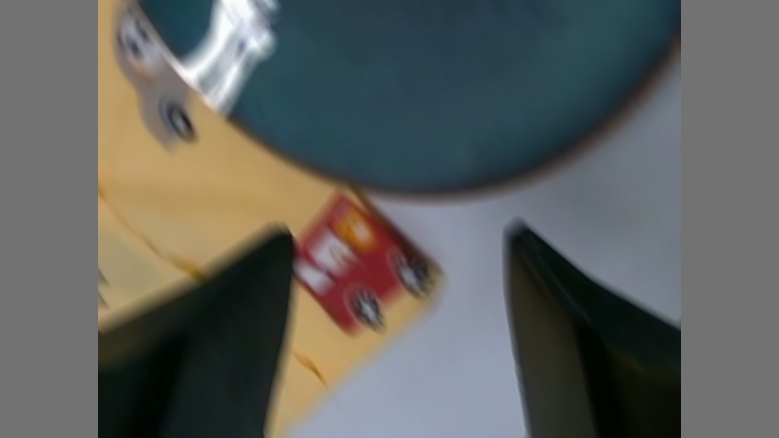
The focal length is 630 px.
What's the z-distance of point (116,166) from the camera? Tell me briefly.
Depth: 34.9 cm.
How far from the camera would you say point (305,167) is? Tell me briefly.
Its depth is about 23.8 cm.
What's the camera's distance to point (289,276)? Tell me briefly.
It's 14.8 cm away.
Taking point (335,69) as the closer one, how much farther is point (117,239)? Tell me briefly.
Roughly 16.6 cm.
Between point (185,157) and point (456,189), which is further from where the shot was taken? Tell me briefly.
That would be point (185,157).
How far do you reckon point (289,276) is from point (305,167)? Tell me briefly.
That's roughly 9.7 cm.
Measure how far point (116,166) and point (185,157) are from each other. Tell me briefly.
I get 6.0 cm.
